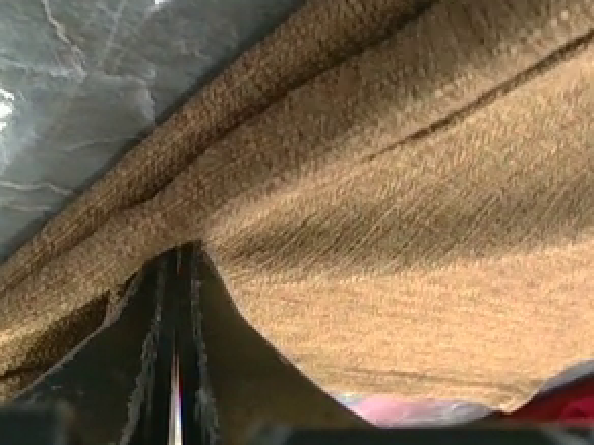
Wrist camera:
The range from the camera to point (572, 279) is 23.1 centimetres.
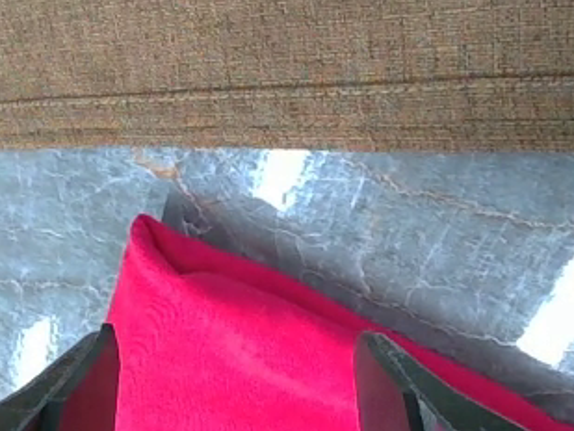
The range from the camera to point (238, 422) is 20.8 centimetres.
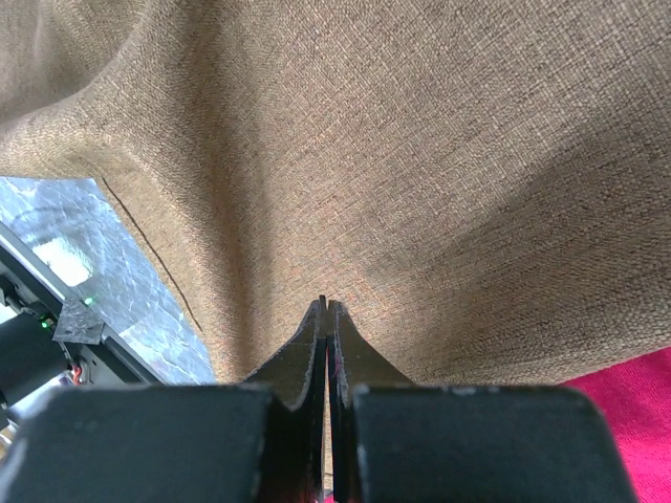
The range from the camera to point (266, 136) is 16.3 centimetres.
